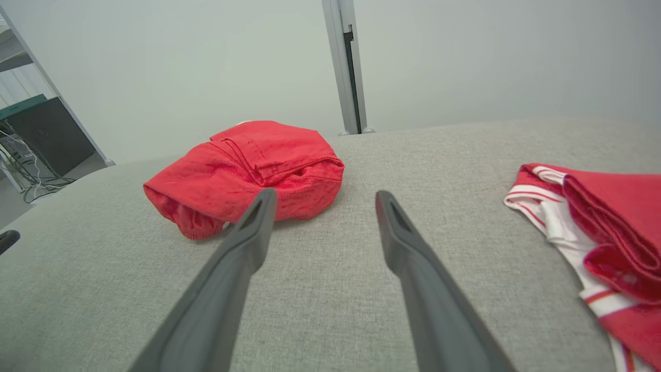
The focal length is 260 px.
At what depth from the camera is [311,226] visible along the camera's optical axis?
9.71 inches

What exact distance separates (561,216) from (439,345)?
20.3 cm

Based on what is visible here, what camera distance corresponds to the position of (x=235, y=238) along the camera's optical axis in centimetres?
8.0

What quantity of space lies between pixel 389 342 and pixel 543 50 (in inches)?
27.75

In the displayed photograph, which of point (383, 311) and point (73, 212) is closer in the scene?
point (383, 311)

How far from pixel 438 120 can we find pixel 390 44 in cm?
22.9

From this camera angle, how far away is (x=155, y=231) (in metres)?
0.291

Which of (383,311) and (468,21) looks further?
(468,21)

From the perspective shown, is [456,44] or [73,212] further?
[456,44]

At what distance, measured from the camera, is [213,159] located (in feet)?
0.778

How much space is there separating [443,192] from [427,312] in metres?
0.213

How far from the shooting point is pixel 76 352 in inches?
7.46

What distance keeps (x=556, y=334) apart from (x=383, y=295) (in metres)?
0.103

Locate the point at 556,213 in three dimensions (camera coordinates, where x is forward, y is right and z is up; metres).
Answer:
(0.189, 0.176, -0.025)

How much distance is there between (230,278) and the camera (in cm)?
6.8

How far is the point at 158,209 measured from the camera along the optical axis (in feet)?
0.754

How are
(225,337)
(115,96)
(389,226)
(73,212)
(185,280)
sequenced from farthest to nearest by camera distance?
(115,96) > (73,212) > (185,280) > (389,226) > (225,337)

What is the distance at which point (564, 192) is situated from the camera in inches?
7.35

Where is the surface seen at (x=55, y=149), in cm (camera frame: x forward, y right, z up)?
(146.0, -163.2, 18.7)

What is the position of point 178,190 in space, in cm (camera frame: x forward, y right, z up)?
(22.1, -13.0, -0.8)

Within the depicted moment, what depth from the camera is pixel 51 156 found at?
1.433 m

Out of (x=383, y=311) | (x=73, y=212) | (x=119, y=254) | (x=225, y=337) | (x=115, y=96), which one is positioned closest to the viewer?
(x=225, y=337)

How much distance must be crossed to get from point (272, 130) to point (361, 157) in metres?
0.128
